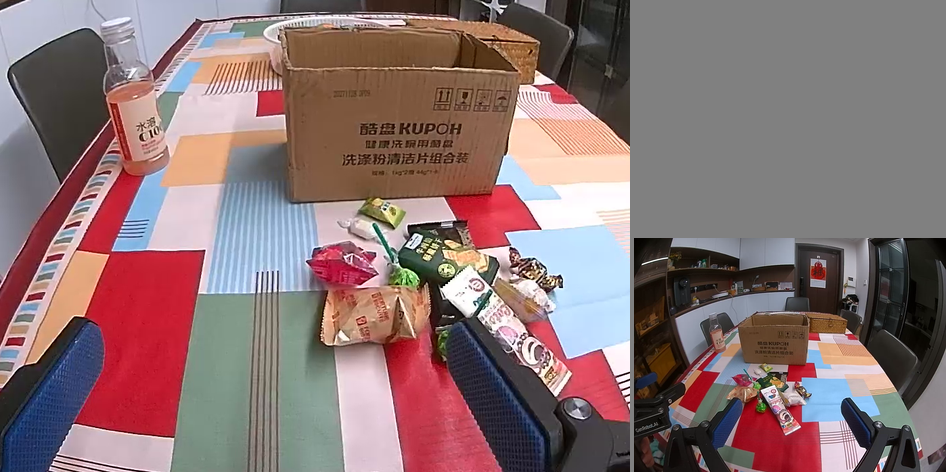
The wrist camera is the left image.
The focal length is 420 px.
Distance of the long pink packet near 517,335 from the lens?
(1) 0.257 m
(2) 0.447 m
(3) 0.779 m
(1)
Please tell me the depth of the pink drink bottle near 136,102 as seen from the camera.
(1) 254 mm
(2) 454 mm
(2)
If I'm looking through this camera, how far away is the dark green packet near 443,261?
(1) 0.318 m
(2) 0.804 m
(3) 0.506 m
(1)
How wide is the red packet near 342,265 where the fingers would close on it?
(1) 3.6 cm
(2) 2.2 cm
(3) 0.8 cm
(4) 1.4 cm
(1)
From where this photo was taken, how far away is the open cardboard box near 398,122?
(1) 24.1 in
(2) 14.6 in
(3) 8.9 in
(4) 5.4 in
(2)
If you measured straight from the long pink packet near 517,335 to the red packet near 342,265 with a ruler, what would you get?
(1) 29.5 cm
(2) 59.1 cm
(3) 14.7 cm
(3)
